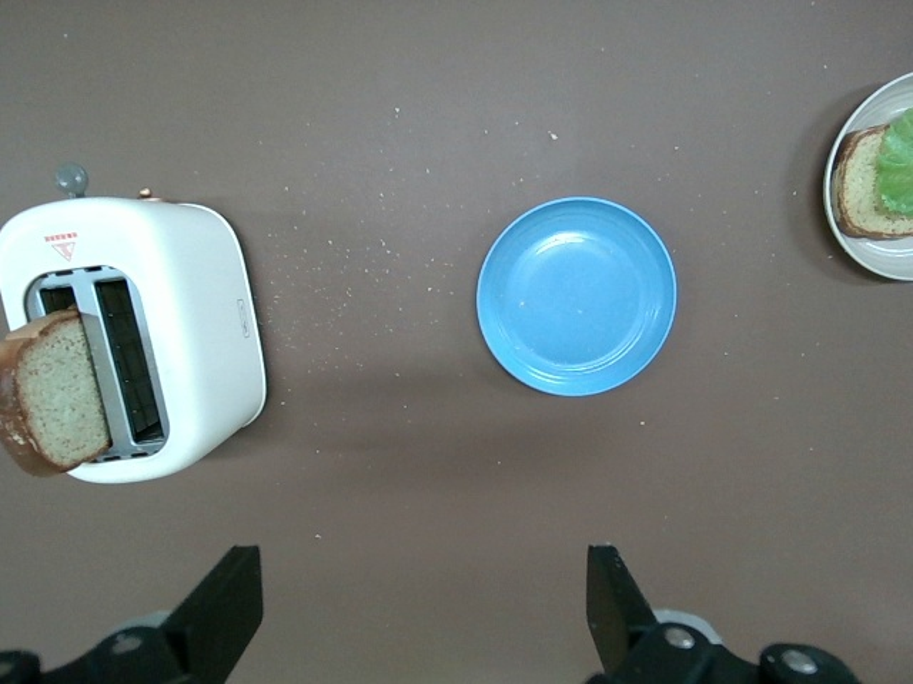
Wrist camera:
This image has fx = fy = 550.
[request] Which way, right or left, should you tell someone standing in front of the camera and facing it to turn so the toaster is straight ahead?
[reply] right
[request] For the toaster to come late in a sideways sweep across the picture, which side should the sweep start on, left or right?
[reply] right
